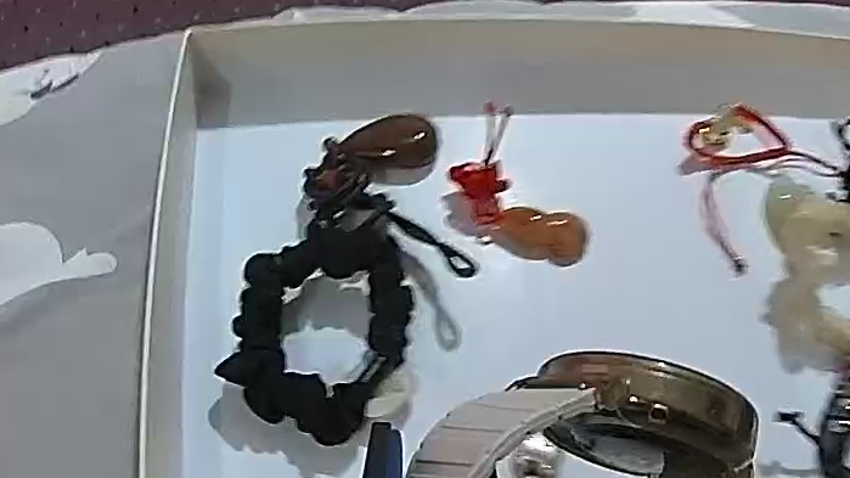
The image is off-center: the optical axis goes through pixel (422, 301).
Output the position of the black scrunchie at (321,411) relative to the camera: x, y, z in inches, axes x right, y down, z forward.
(-1.2, 1.7, 8.7)
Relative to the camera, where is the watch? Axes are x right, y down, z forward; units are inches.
(1.6, 1.0, 4.7)
